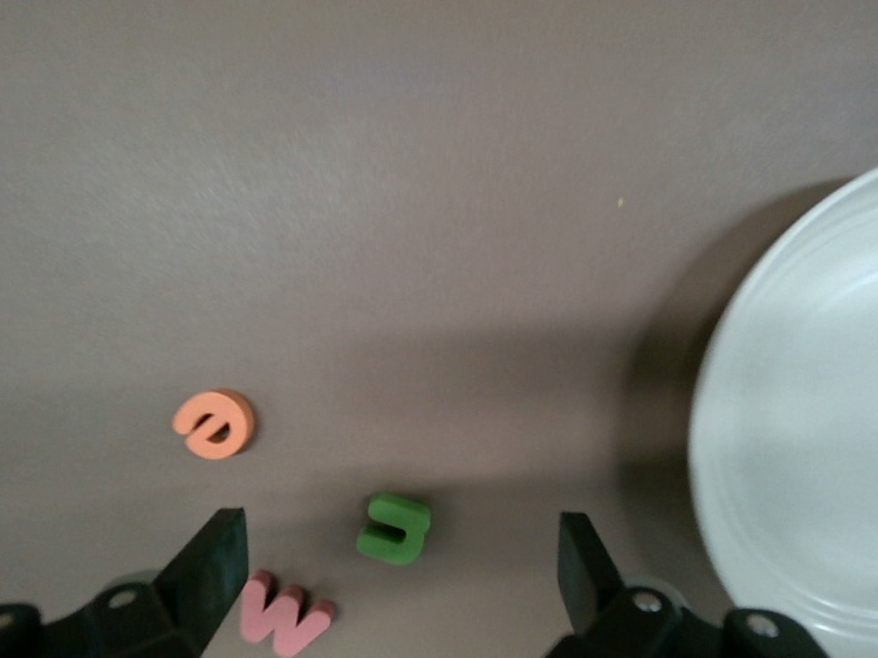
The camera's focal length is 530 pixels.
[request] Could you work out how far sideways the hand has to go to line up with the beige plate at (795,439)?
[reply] 0.143 m right
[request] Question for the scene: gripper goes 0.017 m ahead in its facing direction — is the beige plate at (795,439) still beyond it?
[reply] Yes
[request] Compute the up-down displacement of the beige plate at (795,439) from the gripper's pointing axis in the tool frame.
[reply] 0.015 m up
